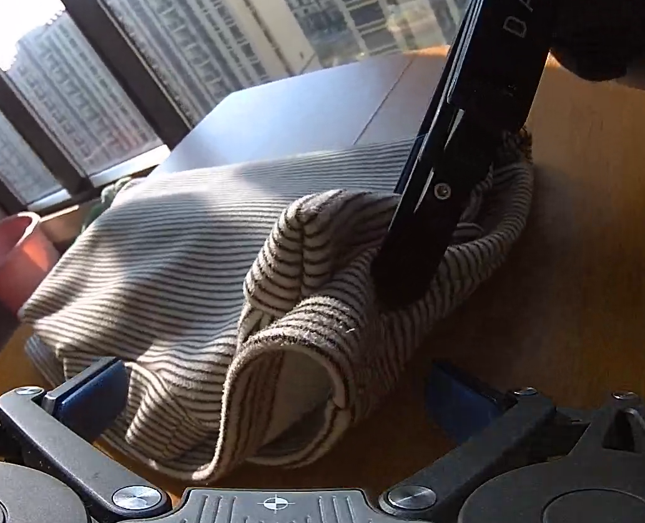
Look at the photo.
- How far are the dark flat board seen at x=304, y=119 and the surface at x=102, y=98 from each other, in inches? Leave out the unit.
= 52.4
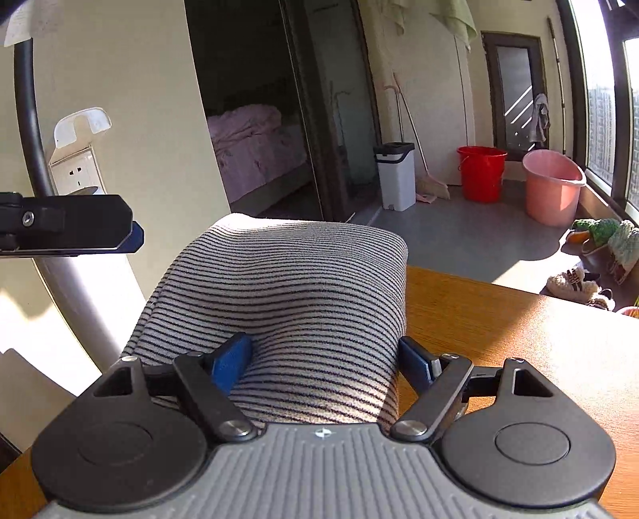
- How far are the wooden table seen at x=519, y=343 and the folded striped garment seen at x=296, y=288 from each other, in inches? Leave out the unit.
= 6.5
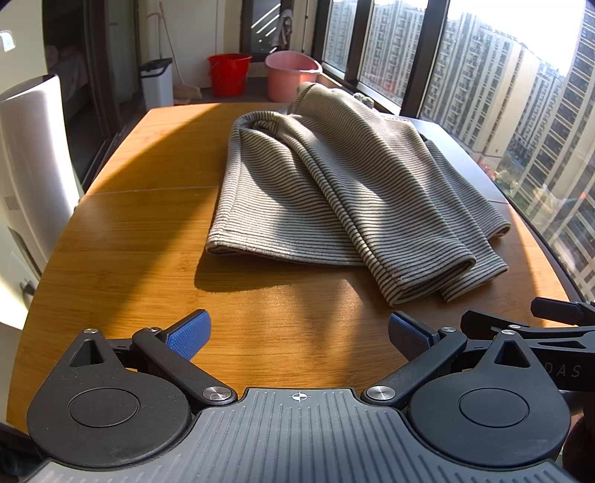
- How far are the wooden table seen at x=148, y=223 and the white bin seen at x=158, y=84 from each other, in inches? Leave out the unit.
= 68.3
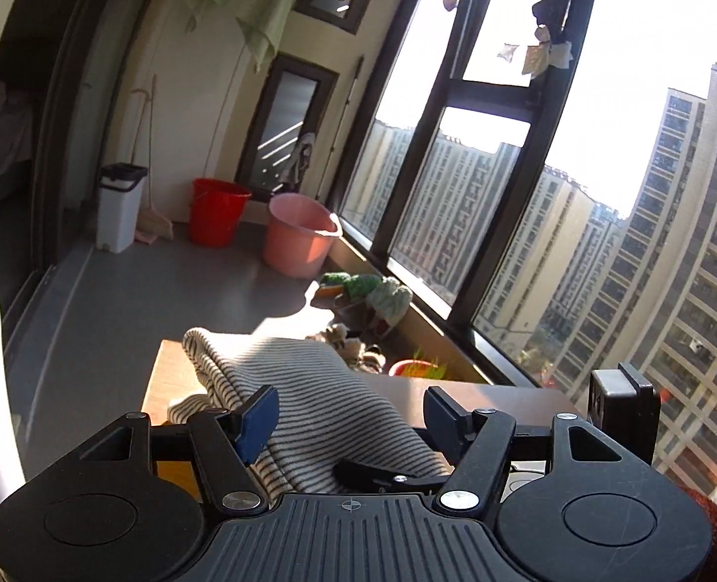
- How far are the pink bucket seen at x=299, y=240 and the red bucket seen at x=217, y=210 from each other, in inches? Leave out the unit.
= 18.6
